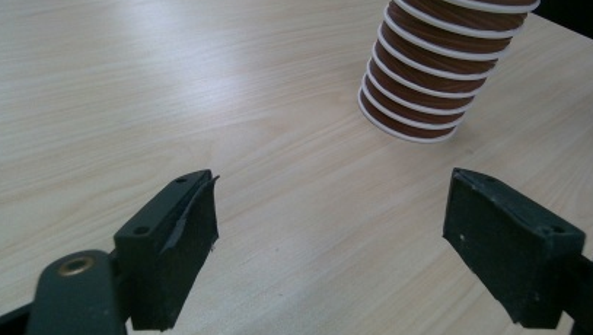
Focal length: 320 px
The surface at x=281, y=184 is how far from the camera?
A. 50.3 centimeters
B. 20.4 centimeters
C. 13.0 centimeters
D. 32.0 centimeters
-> B
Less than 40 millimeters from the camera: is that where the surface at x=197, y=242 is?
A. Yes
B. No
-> B
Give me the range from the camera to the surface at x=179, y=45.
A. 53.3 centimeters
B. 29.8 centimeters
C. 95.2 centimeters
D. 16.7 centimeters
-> B
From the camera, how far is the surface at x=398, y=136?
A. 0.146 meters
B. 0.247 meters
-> B
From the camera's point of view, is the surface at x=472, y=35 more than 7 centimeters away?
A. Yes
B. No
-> A
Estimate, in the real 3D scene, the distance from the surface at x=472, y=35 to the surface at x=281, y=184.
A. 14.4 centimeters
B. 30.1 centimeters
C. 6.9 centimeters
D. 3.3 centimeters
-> A
